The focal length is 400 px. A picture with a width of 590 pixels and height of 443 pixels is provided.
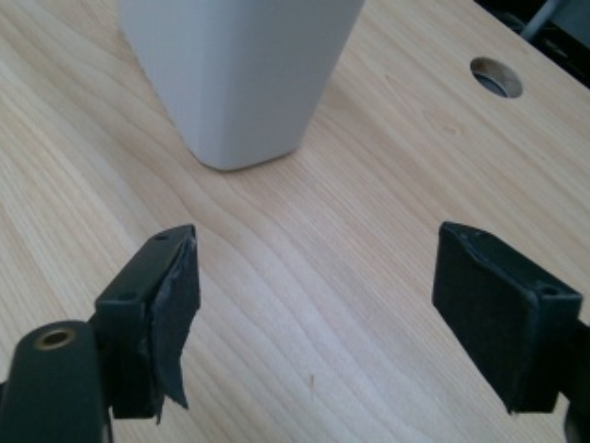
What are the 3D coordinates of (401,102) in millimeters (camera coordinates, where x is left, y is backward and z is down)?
(-76, -291, -86)

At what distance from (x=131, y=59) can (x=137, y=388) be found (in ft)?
0.750

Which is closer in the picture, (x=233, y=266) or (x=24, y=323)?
(x=24, y=323)

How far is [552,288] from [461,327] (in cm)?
2.4

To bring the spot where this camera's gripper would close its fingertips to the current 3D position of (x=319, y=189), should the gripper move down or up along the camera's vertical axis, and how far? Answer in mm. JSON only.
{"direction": "up", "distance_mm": 27}

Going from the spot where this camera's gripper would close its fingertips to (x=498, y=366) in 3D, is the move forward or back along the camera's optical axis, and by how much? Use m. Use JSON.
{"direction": "back", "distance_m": 0.036}

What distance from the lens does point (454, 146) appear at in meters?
0.282

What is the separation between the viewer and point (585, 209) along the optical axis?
0.286m

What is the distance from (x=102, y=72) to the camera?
0.231m

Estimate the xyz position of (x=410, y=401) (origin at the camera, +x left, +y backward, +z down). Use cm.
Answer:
(-5.2, -18.3, 8.2)

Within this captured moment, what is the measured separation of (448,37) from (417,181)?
0.590 ft

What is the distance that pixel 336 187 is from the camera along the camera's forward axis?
0.235 metres

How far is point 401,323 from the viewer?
201 millimetres

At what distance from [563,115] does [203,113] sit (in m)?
0.314

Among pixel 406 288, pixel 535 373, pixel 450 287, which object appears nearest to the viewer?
pixel 535 373

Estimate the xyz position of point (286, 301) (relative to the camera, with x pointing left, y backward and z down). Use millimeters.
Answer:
(4, -190, 38)

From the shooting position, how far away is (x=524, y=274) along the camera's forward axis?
7.4cm

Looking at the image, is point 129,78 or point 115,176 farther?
point 129,78

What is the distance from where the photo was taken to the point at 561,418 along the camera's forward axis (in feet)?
0.656

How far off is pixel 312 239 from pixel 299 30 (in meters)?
0.102

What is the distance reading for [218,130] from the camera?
187 mm

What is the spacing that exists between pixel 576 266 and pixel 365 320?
0.155 meters

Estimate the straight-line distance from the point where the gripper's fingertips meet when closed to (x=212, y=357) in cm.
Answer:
8.5

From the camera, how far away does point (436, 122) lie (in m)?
0.290

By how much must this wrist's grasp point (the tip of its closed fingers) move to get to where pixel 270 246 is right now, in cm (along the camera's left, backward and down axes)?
(1.9, -9.1, 0.4)

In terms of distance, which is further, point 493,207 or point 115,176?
point 493,207

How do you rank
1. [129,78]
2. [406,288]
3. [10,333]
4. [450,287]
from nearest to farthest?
1. [450,287]
2. [10,333]
3. [406,288]
4. [129,78]
